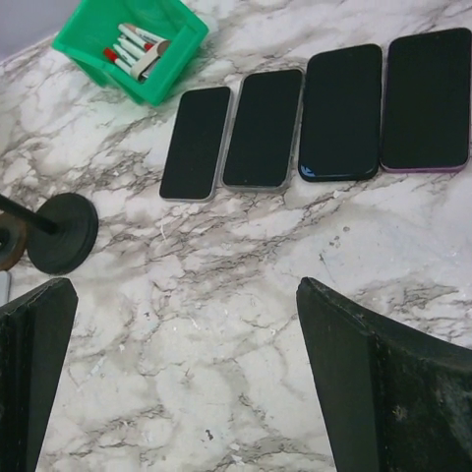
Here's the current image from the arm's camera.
1. By how much, and which way, is the phone at pixel (428, 81) off to the side of the gripper, in meters?
Right: 0.224m
2. left or right of the jaws: the separate stand at pixel (61, 233)
Left
